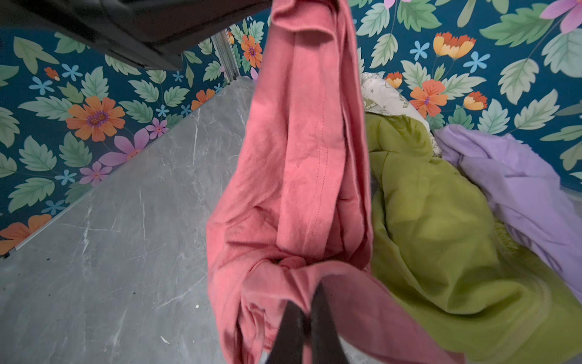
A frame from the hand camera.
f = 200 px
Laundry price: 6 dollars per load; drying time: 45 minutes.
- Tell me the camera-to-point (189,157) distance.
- Roughly 19.1 in
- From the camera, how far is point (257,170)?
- Roughly 5.0 in
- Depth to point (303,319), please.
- Roughly 2.9 in
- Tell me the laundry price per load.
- The laundry price is 6 dollars per load.
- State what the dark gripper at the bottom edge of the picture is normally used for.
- Grasping and holding things
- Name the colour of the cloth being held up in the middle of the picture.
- Pink
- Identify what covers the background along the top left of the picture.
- A floral-patterned covering
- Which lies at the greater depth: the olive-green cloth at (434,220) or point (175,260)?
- Point (175,260)
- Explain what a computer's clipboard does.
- It temporarily holds copied or cut data so it can be pasted elsewhere.
